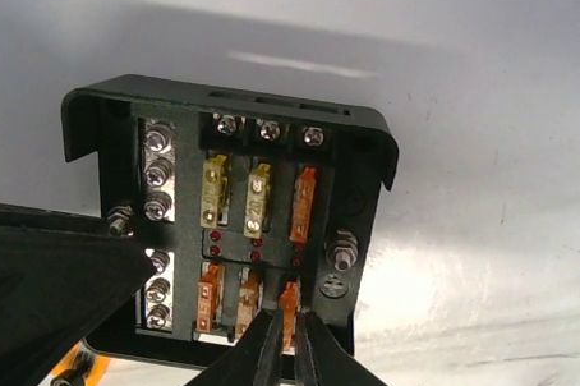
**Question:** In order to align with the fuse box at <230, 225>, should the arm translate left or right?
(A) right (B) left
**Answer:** B

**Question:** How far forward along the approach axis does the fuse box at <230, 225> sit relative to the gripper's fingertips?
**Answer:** 21 millimeters

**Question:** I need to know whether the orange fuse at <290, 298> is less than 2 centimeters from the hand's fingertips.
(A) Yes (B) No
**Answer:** A

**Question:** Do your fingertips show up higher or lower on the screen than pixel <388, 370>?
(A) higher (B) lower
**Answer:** A

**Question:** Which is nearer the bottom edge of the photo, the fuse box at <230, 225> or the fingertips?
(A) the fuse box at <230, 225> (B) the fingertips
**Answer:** B

